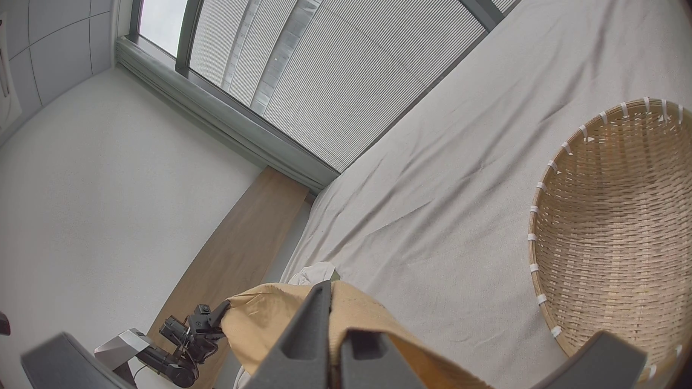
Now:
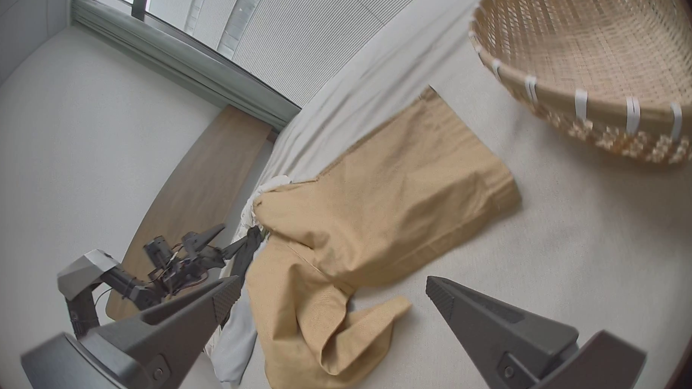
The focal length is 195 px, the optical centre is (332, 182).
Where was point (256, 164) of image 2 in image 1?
[294, 227]
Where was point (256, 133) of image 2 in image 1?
[294, 195]
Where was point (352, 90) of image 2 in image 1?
[396, 183]
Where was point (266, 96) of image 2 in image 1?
[305, 161]
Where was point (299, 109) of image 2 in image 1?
[337, 174]
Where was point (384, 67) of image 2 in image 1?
[429, 167]
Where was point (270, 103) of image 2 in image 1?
[309, 168]
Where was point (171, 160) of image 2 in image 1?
[212, 219]
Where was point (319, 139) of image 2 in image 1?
[363, 231]
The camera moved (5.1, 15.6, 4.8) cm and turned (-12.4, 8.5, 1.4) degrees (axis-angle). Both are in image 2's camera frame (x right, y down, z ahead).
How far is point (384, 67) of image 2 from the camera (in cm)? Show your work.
In image 1: (429, 167)
Lens distortion: too large to triangulate
Estimated depth ≈ 48.0 cm
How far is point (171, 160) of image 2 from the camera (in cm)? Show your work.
In image 1: (212, 219)
Lens distortion: too large to triangulate
Estimated depth ≈ 96.5 cm
